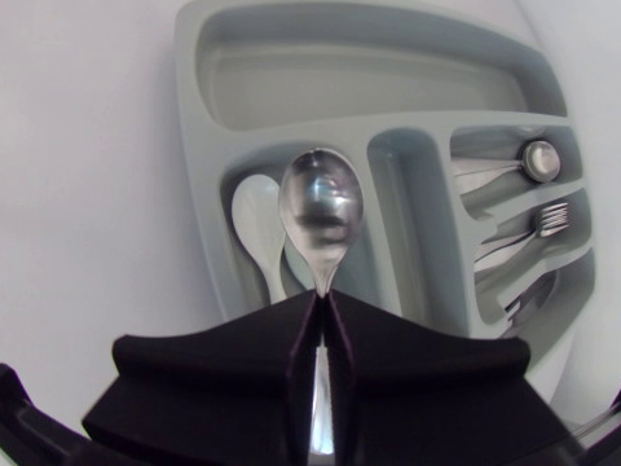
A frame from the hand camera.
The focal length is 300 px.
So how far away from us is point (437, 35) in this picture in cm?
16.9
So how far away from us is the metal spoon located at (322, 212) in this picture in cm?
9.3
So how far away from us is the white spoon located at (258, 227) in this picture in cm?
12.9
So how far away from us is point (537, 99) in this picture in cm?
22.9
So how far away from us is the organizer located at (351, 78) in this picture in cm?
17.1
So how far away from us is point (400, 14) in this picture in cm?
14.3
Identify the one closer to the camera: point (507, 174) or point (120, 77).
point (120, 77)
